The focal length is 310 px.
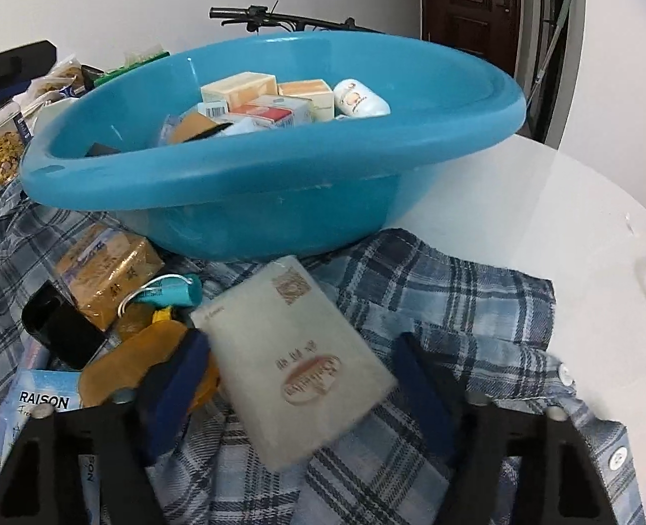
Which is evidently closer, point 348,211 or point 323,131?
point 323,131

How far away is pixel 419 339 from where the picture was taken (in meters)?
0.136

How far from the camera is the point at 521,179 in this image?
9.12 inches

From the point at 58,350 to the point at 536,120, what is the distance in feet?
8.901

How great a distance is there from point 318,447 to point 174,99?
13.11 inches

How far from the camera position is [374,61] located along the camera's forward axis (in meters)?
0.261

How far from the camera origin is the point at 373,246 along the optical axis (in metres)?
0.152

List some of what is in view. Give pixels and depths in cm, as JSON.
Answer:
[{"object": "white counter", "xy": [549, 200], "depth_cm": 21.2}, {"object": "plaid shirt", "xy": [424, 299], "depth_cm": 15.3}, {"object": "flat whitish packet", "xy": [294, 360], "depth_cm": 10.4}]

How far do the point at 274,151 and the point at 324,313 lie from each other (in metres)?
0.066

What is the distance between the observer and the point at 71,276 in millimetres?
137

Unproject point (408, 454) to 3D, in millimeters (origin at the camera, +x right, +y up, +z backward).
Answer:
(36, -77, -103)

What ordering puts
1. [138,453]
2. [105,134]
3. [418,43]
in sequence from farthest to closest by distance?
[418,43] → [105,134] → [138,453]

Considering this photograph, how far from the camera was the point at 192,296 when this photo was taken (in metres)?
0.146

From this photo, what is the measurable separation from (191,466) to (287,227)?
0.106 metres

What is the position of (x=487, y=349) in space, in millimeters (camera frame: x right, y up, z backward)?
(80, -42, -129)

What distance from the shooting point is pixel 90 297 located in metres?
0.120

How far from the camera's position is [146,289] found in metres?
0.140
